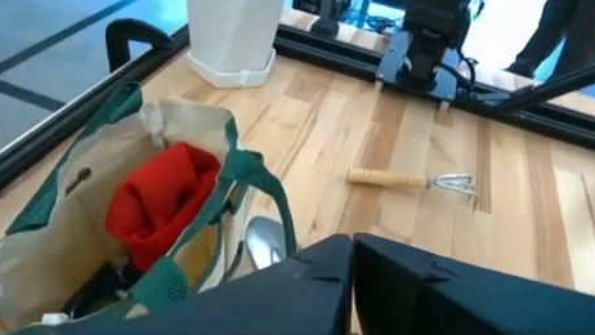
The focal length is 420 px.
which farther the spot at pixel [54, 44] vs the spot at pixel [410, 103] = spot at pixel [54, 44]
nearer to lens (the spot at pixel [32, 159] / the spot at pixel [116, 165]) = spot at pixel [116, 165]
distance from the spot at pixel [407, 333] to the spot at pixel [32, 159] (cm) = 48
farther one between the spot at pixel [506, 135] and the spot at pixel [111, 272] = spot at pixel [506, 135]
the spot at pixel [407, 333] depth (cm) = 7
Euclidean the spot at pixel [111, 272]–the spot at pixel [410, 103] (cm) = 49
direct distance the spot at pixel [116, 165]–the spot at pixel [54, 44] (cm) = 225
